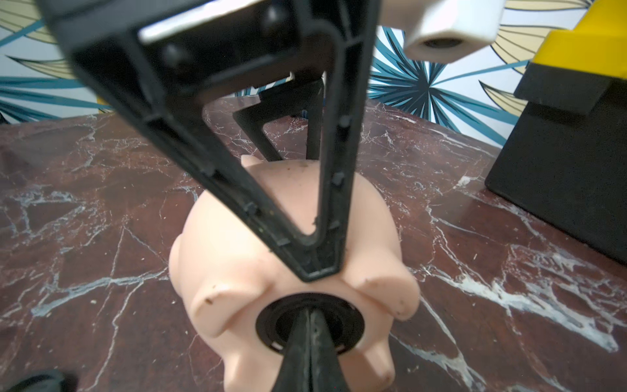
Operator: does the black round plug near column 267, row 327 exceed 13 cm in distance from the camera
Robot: no
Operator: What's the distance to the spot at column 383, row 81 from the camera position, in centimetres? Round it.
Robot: 57
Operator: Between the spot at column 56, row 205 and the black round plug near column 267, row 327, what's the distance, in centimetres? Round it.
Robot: 27
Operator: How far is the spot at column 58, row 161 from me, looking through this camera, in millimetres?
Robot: 279
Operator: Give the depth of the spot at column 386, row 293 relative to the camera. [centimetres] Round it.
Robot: 8
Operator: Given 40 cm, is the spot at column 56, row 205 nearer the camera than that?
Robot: yes
